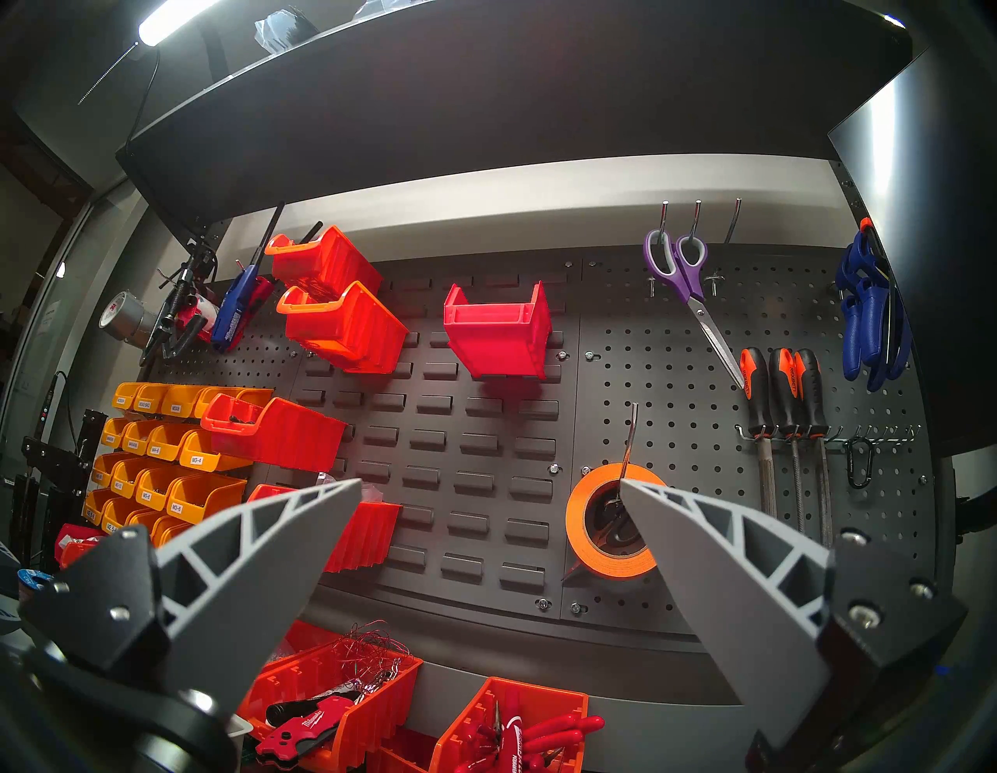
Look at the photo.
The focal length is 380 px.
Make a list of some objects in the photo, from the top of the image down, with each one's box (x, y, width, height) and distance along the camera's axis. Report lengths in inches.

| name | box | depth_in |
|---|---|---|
| purple scissors | [643, 202, 102, 188] | 16.1 |
| blue soldering tool | [211, 202, 74, 150] | 20.8 |
| red plastic bin | [265, 226, 117, 75] | 19.8 |
| red plastic bin | [277, 281, 131, 93] | 18.3 |
| red plastic bin | [444, 282, 108, 97] | 16.0 |
| yellow plastic bin | [133, 383, 38, 31] | 23.2 |
| yellow plastic bin | [161, 385, 46, 33] | 22.4 |
| red plastic bin | [201, 394, 146, 79] | 17.0 |
| yellow plastic bin | [145, 423, 53, 39] | 22.6 |
| yellow plastic bin | [180, 429, 73, 44] | 20.1 |
| yellow plastic bin | [109, 457, 58, 41] | 22.6 |
| orange tape roll | [566, 463, 98, 117] | 13.9 |
| yellow plastic bin | [134, 465, 64, 46] | 21.5 |
| yellow plastic bin | [166, 474, 81, 50] | 20.8 |
| red plastic bin | [236, 637, 187, 136] | 10.6 |
| red plastic bin | [429, 677, 159, 96] | 13.4 |

